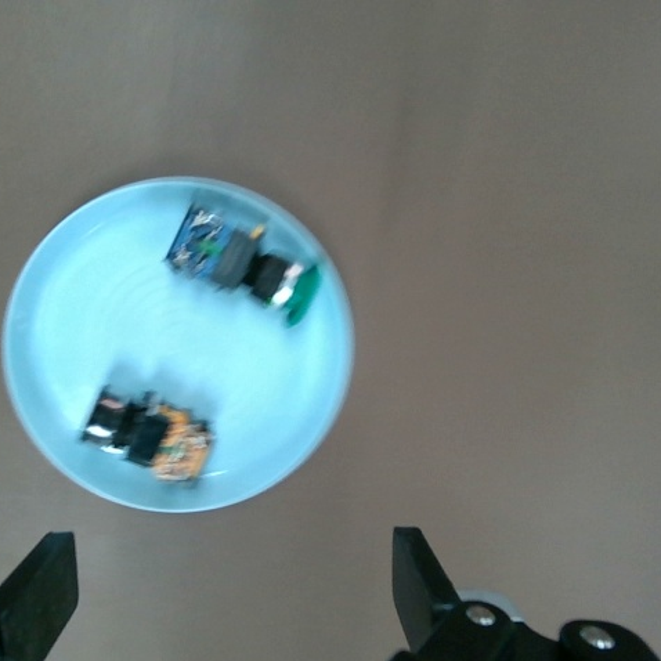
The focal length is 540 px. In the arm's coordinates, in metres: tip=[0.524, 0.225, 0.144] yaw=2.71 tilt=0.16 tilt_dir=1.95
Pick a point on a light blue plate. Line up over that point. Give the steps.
Light blue plate: at (98, 314)
Where the gripper would land: (222, 392)
Gap right in the image ≈ -0.067 m
Gap up in the image ≈ 0.050 m
Image right, in the arm's axes = (cos(yaw), sin(yaw)) = (cos(2.71), sin(2.71)) = (-0.908, 0.418)
Image up, in the arm's axes = (-sin(yaw), cos(yaw)) = (-0.418, -0.908)
Move = gap right * image right + gap up * image up = -0.067 * (-0.908, 0.418) + 0.050 * (-0.418, -0.908) = (0.040, -0.073) m
Target = tip + move = (0.524, 0.225) + (0.040, -0.073) = (0.564, 0.152) m
Length of the move = sqrt(0.040^2 + (-0.073)^2) = 0.083 m
Lined up to begin with (within 0.02 m)? 0.083 >= 0.02, so no
